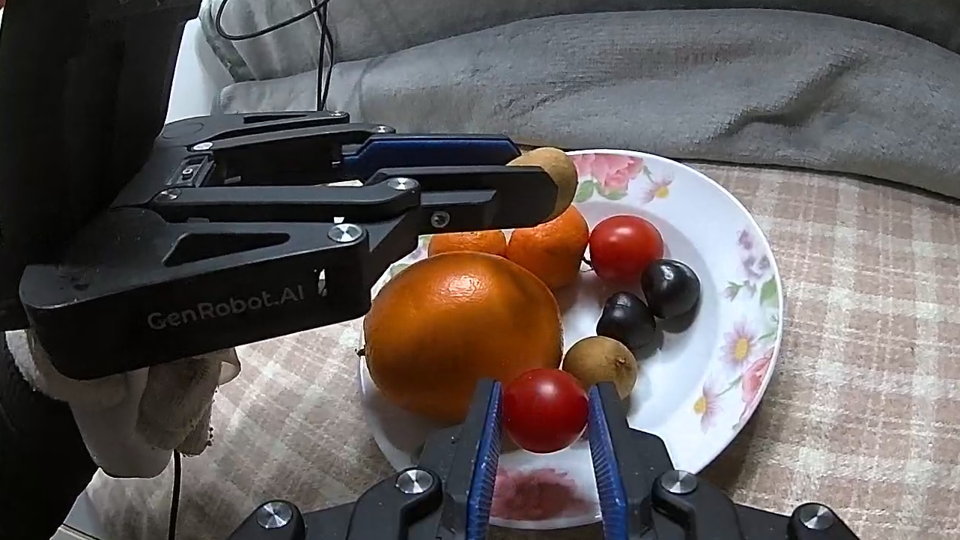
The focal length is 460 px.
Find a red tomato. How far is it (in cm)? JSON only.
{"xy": [545, 407], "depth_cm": 12.0}
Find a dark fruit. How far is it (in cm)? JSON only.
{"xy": [670, 286], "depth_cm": 17.7}
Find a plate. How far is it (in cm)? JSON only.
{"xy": [699, 387], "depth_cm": 15.5}
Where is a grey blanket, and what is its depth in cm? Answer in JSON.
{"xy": [737, 86], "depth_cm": 22.2}
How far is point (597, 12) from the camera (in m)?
0.256
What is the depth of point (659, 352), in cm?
18.3
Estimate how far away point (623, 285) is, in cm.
20.6
